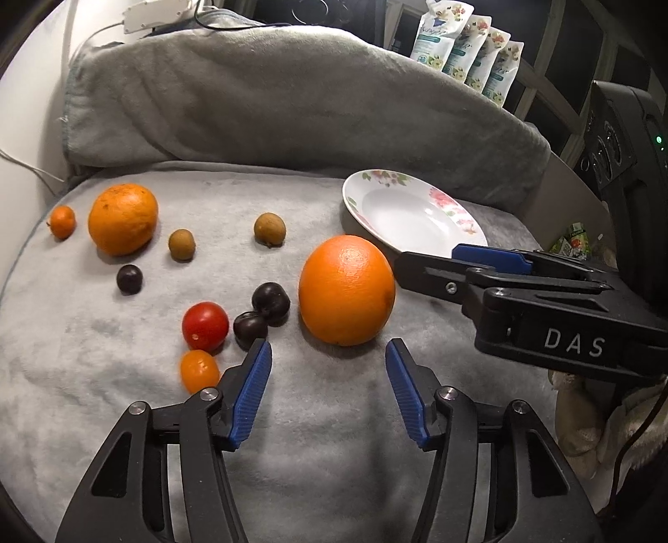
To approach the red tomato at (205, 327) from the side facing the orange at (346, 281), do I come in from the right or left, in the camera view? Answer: right
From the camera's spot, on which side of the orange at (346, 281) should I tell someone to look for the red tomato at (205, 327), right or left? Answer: left
